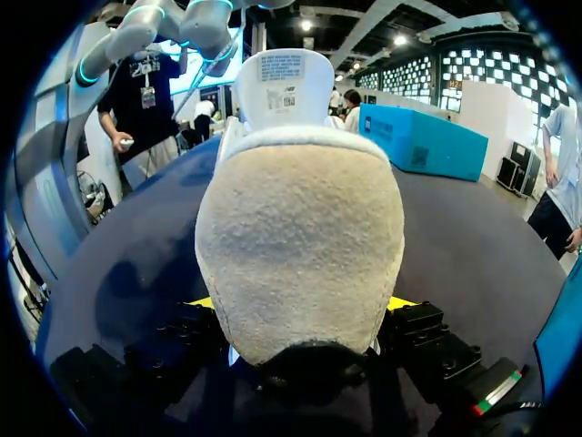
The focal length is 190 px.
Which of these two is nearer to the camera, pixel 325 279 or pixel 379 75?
pixel 325 279

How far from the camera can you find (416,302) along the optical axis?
0.127 meters

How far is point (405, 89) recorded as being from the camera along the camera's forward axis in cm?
457.1

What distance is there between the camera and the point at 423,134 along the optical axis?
318 millimetres

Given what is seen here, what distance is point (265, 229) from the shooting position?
0.048 meters

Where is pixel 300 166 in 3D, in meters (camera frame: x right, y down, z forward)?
(-0.001, -0.014, 0.045)

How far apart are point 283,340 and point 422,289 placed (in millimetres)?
140

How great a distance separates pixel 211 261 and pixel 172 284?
134 millimetres

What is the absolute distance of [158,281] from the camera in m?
0.139

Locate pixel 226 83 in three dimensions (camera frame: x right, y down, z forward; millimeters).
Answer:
(-745, -1362, 1378)

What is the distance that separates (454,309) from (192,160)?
62.7 centimetres

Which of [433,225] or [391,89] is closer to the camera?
[433,225]

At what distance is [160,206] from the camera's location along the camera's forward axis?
25.5cm

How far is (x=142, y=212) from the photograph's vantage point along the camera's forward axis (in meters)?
0.240

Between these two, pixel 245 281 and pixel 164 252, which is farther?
pixel 164 252

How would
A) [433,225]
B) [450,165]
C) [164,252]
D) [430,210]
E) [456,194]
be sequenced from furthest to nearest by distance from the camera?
[450,165]
[456,194]
[430,210]
[433,225]
[164,252]

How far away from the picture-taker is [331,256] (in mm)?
50

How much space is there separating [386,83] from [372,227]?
7552mm

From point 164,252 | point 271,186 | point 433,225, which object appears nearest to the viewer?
point 271,186

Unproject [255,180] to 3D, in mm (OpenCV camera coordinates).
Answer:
(-12, -11, 46)

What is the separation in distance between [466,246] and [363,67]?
7519 mm

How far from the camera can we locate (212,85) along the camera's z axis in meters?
1.315

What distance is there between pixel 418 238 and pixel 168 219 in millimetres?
325
